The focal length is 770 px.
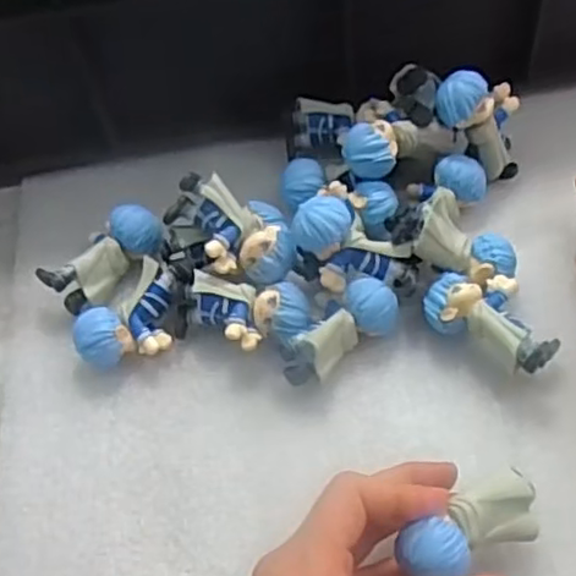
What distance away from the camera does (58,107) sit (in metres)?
0.437

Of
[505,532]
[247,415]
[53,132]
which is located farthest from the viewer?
[53,132]

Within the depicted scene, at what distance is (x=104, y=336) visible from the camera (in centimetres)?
35.8

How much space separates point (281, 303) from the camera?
356 mm

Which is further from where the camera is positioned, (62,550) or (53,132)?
(53,132)

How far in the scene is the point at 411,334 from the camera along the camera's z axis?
0.367m

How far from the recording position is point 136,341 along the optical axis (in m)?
0.364

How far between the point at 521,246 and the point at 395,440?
4.99 inches

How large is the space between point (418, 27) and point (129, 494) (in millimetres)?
279

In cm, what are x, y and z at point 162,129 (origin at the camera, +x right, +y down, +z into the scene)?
(-7.0, -8.9, 44.7)

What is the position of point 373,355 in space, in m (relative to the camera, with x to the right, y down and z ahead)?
(0.041, 0.032, 0.362)

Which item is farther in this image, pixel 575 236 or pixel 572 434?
pixel 575 236

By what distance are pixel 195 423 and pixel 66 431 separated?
58mm

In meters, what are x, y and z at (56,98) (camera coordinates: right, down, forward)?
(-0.124, -0.102, 0.432)

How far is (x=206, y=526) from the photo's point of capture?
1.060 feet

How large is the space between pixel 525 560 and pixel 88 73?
31.7cm

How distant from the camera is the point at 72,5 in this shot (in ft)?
1.244

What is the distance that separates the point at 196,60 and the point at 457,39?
0.141 metres

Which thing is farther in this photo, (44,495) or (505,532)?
(44,495)

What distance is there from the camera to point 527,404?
1.124 ft

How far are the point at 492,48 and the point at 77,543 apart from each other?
32.6 cm

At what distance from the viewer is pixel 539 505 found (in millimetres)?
314

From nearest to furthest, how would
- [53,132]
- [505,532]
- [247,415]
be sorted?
[505,532] < [247,415] < [53,132]
